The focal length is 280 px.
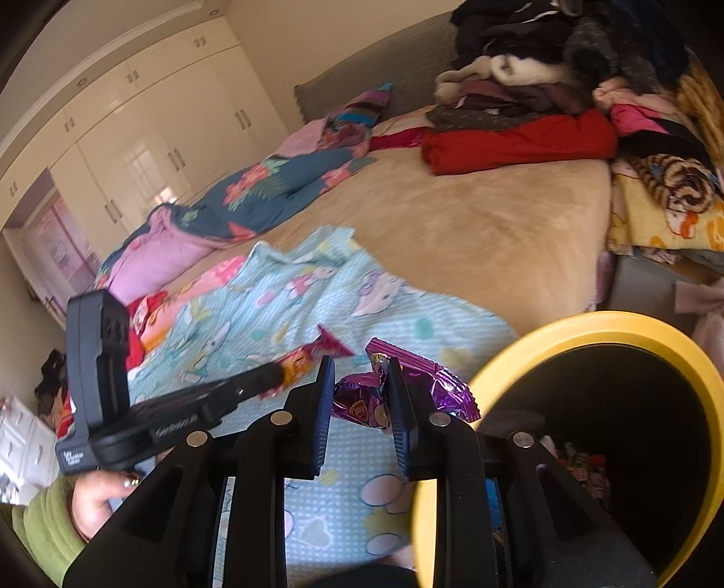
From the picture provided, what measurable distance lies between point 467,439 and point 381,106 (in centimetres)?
160.1

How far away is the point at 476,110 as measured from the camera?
0.55m

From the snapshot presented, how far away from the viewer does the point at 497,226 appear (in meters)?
0.37

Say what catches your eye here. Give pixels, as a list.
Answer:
- shiny purple wrapper (434, 389)

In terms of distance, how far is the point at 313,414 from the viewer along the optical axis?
8.5 cm

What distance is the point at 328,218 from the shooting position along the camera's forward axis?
69.3 cm

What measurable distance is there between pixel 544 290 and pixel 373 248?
28.4cm

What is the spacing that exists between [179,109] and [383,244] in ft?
9.33

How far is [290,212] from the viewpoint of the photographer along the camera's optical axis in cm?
86.2

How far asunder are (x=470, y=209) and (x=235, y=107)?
2895mm

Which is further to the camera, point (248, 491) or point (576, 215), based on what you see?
point (576, 215)

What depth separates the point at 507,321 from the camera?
262mm

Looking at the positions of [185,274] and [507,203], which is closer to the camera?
[507,203]

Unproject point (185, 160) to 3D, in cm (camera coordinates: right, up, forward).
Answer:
(-169.0, 132.1, 206.1)

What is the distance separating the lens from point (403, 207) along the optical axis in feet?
1.82

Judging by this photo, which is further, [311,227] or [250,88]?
[250,88]

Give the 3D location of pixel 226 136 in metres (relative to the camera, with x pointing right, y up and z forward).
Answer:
(-1.353, 1.622, 2.220)

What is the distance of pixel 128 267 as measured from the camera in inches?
36.18
